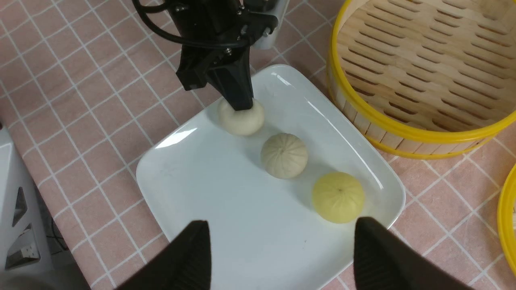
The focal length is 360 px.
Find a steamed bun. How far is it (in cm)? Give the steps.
Pixel: (284, 155)
Edge pixels: (261, 148), (307, 163)
Span in pixels = √((307 - 261)² + (163 - 148)²) = 48 px
True span ≈ 5.3 cm
Distance from the camera = focal length · true span / span in pixels = 360 · 5.3 / 48 = 39.8 cm
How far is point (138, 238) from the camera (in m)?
0.424
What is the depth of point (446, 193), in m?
0.406
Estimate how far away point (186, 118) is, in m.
0.471
